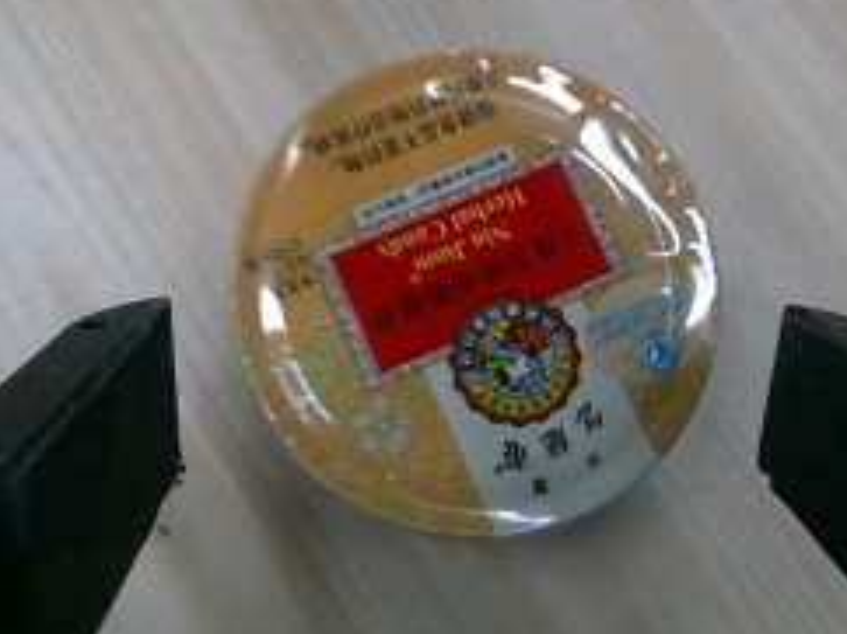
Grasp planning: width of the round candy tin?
6.9 cm
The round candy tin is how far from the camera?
10.9 cm
